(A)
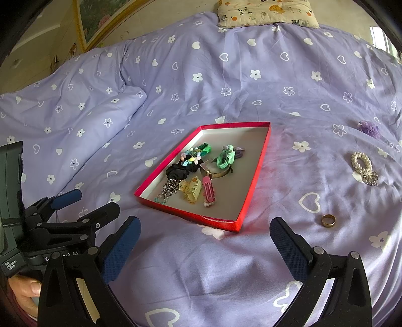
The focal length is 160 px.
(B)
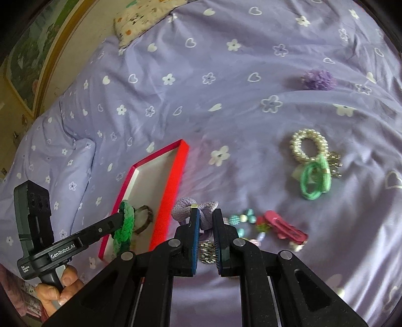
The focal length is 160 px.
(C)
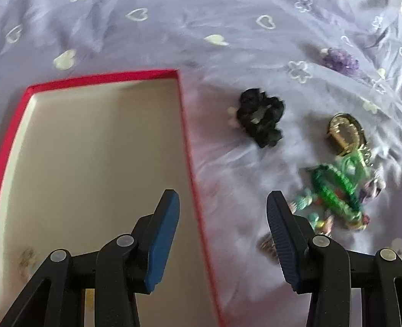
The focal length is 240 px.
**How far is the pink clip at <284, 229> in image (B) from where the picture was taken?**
about 140 mm

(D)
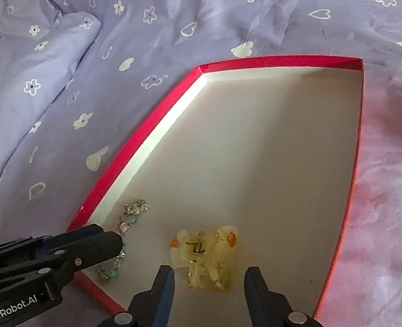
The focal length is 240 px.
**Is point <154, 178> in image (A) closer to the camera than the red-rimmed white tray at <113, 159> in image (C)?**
no

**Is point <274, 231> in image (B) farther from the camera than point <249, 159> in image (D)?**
no

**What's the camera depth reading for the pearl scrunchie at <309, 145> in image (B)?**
about 177 mm

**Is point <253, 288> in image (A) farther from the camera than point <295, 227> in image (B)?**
no

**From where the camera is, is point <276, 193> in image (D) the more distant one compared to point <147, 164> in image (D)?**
no

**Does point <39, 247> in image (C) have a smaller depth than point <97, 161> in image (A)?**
yes

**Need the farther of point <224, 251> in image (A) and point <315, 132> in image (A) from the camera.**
point <315, 132> in image (A)

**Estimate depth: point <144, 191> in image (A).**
about 300 mm

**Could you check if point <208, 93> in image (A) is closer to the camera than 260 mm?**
no

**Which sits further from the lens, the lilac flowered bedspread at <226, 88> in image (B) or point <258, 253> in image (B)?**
the lilac flowered bedspread at <226, 88> in image (B)

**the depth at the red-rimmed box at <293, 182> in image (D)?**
about 164 mm

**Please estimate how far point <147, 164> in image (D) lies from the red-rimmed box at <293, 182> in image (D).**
about 152 mm

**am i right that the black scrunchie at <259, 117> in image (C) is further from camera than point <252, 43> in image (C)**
no

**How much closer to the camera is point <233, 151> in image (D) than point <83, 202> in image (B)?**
350 mm

